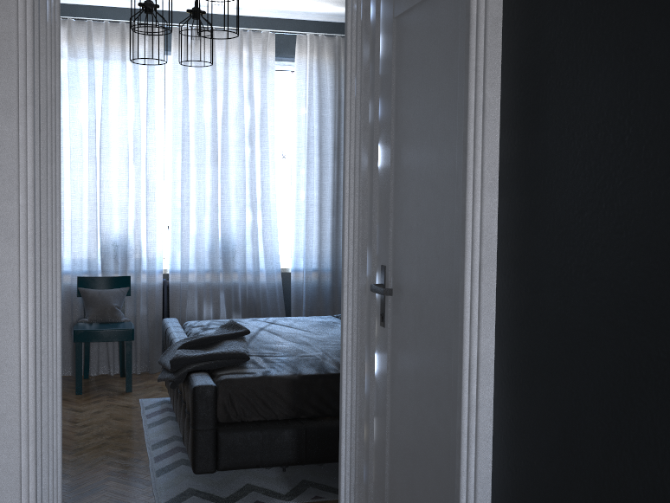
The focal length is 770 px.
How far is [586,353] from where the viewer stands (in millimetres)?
1491

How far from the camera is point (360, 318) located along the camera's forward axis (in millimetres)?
2728

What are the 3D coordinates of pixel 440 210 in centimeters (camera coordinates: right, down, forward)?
(30, -12, 219)

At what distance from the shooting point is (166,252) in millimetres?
6498

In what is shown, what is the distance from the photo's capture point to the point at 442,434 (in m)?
2.19

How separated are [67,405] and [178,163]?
6.81 feet

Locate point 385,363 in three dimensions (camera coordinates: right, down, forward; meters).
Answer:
(0.17, 0.38, 2.60)

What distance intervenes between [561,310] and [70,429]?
3756 millimetres

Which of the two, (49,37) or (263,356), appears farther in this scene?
(263,356)

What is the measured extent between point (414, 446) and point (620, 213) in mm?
1229

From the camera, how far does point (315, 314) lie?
6.50m

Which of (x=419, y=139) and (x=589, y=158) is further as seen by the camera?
(x=419, y=139)

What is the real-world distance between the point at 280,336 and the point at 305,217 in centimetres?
218

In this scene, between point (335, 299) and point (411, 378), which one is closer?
point (411, 378)

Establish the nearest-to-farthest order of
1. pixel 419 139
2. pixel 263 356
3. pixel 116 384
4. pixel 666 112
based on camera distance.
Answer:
pixel 666 112 → pixel 419 139 → pixel 263 356 → pixel 116 384

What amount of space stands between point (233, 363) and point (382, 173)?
1540mm

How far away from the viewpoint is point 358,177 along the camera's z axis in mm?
2707

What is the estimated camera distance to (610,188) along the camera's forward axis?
1.42 metres

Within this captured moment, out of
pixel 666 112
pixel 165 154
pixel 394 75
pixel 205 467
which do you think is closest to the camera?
pixel 666 112

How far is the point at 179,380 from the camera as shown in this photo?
365cm

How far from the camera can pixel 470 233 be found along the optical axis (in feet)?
5.99

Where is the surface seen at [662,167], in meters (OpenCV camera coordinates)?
(0.54, -0.14, 1.29)

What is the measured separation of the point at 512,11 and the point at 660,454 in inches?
38.9
